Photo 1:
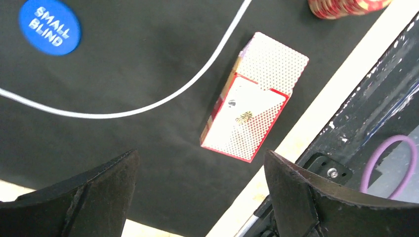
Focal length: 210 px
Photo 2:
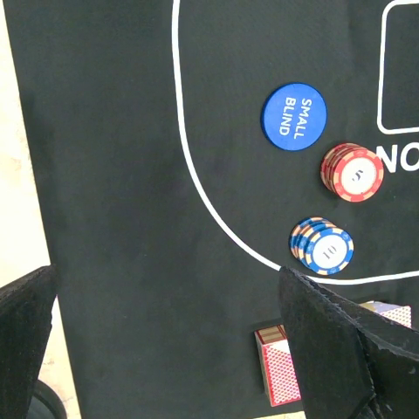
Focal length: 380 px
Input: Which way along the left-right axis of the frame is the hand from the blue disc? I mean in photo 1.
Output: right
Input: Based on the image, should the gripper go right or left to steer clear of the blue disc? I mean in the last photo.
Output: left
